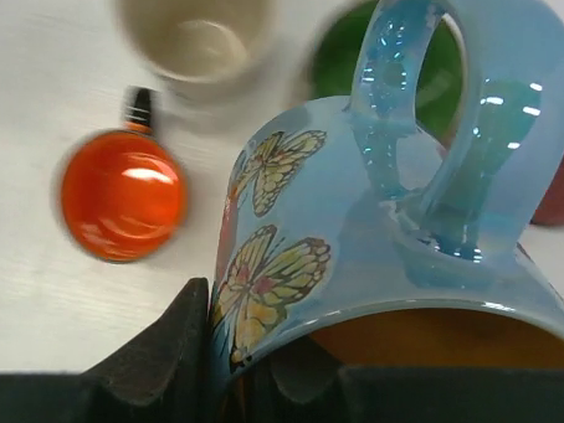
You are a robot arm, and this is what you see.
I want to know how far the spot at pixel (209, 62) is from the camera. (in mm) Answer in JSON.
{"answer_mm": 400}
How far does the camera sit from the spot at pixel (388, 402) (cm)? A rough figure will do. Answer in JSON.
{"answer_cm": 3}
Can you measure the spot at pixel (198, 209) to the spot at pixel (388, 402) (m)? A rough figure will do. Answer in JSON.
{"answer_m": 0.38}
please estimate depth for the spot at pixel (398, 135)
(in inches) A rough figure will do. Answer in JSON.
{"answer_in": 6}
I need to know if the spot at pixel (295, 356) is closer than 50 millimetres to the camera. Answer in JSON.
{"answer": false}
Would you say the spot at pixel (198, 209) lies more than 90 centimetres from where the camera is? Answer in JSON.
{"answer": false}
